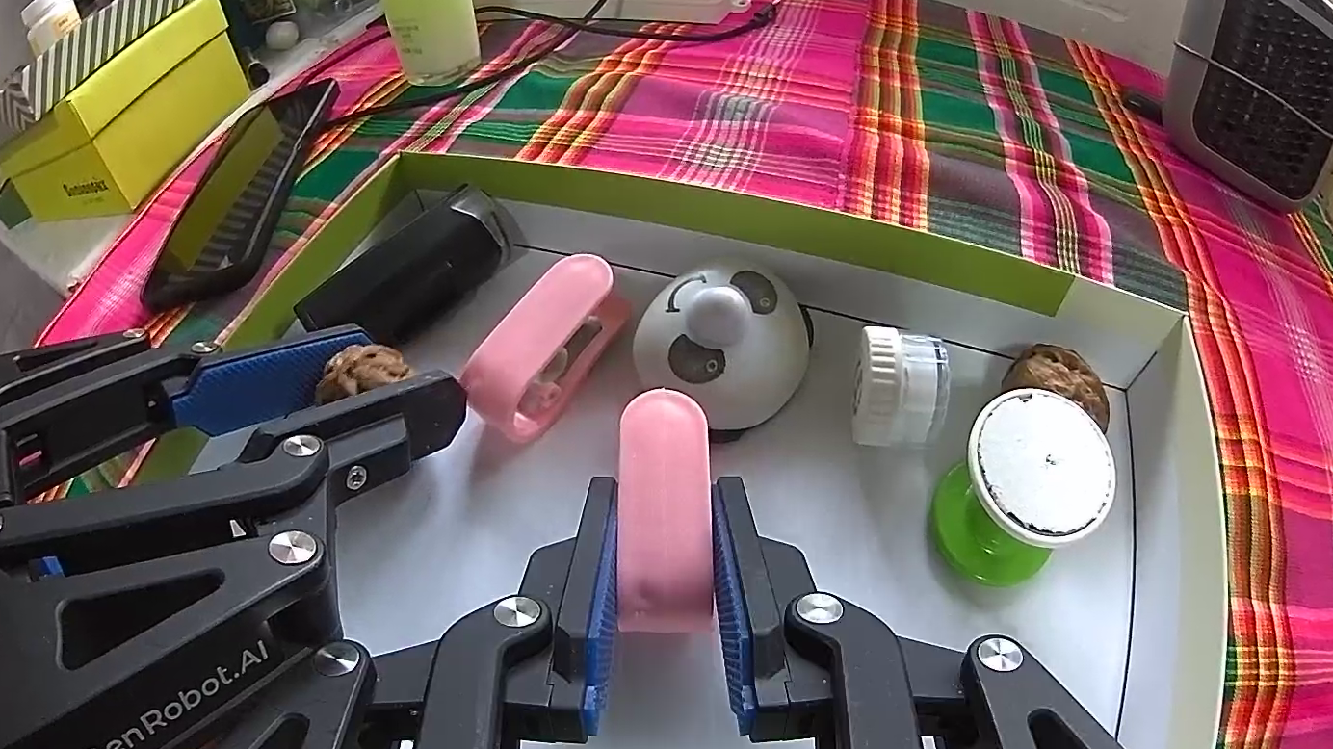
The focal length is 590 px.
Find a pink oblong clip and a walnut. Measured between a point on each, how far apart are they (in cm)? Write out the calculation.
Pink oblong clip: at (666, 469), depth ≈ 10.9 cm
Walnut: at (1057, 369), depth ≈ 11.6 cm
Gap across the image ≈ 9.3 cm
Depth gap = 11.6 - 10.9 = 0.7 cm
Distance = √(gap across the image² + depth gap²) = √(9.3² + 0.7²) = 9.3 cm
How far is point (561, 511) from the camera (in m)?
0.133
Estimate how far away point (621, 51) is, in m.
0.285
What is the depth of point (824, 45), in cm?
28.2
